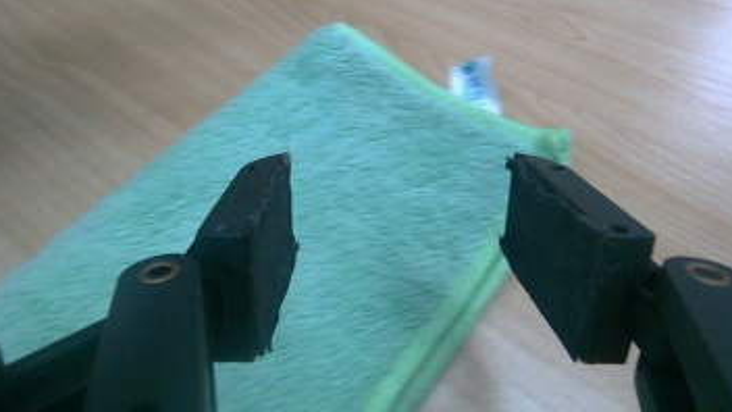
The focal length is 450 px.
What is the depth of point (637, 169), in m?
0.171
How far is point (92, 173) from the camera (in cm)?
18.8
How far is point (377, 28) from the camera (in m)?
0.234
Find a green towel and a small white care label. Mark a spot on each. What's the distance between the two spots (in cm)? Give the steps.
Green towel: at (400, 150), depth: about 17.1 cm
Small white care label: at (471, 78), depth: about 18.8 cm
Offset across the image: about 4.4 cm
Depth offset = 18.8 - 17.1 = 1.7 cm
Straight-line distance = sqrt(offset across the image^2 + depth offset^2) = sqrt(4.4^2 + 1.7^2) = 4.7 cm
